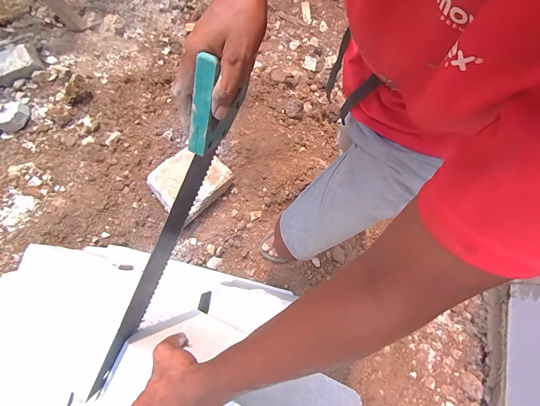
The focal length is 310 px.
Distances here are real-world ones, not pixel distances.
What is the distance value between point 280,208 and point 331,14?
103.6cm

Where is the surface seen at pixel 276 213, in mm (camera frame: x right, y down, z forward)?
(25, 35, 1079)

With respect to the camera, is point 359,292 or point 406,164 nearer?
point 359,292

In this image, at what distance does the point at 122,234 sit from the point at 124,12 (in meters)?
1.224

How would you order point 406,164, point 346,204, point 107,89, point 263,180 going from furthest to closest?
point 107,89 → point 263,180 → point 346,204 → point 406,164

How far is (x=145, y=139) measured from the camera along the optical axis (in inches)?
44.15

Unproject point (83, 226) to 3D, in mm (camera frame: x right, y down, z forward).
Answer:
(-609, 75, 1007)

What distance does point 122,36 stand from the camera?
4.951 feet

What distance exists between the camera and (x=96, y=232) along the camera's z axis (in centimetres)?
101.5

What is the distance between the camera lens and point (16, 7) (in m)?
1.522

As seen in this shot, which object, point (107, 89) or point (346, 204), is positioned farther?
point (107, 89)

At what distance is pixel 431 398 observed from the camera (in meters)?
1.137

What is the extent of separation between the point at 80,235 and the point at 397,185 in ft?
3.159

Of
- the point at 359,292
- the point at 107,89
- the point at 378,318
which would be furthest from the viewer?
the point at 107,89

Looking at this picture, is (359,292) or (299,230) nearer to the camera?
(359,292)

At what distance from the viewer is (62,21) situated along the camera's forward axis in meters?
1.457

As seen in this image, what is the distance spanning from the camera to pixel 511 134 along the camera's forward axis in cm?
16.1

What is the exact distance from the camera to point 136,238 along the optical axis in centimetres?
103.8

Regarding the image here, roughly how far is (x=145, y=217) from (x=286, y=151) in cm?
57.2

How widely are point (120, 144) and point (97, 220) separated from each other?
294 millimetres

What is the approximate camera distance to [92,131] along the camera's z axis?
1.218 meters

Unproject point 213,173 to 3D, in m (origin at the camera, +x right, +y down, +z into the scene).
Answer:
(-0.186, -0.099, 1.027)

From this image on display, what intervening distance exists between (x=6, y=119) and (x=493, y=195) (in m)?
1.571
